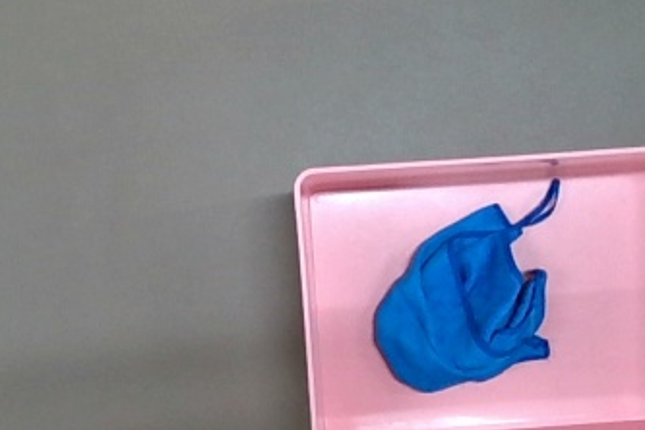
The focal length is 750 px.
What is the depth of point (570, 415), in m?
0.650
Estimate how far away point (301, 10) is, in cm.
60.5
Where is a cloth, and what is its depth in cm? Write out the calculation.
Position in the image: (458, 320)
Endpoints: (373, 336), (544, 271)
Size in the image = sqrt((544 - 373)**2 + (336 - 271)**2) = 183 px
Actual size ~ 14.9 cm
Depth = focal length * actual size / size in the image = 750 * 14.9 / 183 = 61.1 cm
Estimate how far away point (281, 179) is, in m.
0.624
